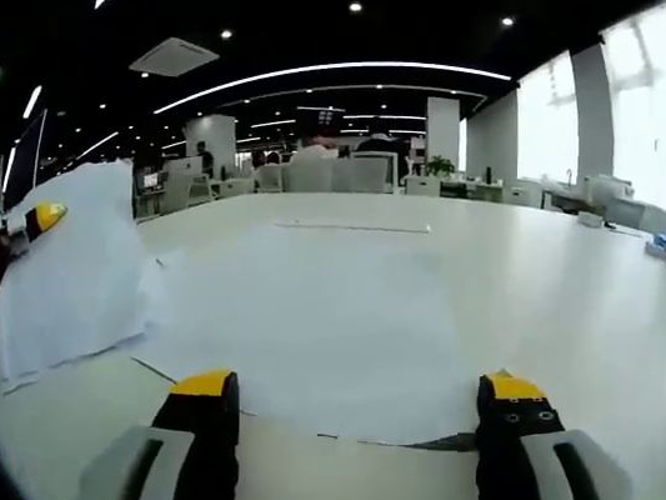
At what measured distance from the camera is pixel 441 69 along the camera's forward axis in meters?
3.354

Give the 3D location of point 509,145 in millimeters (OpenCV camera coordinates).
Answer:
(3064, -1910, 3657)

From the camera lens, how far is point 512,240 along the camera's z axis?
1.219 ft

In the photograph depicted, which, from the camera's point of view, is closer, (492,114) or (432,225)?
(432,225)

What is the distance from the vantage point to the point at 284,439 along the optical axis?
0.290 ft

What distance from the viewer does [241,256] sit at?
0.319 meters

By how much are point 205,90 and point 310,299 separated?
17.388ft

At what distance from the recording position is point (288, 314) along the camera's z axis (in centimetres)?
18.7

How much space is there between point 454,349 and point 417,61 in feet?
14.575

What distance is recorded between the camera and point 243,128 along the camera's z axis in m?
5.247

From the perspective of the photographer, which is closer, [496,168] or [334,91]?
[496,168]

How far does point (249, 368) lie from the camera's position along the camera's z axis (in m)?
0.131

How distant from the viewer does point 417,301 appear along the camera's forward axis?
20.0cm

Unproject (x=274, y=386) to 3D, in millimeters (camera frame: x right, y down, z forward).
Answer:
(-31, 68, 118)

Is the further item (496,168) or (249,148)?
(249,148)

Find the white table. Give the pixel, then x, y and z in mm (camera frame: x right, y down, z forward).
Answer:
(582,294), at (259, 44, 180)

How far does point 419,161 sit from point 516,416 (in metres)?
6.033

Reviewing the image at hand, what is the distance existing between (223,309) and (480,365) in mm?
186
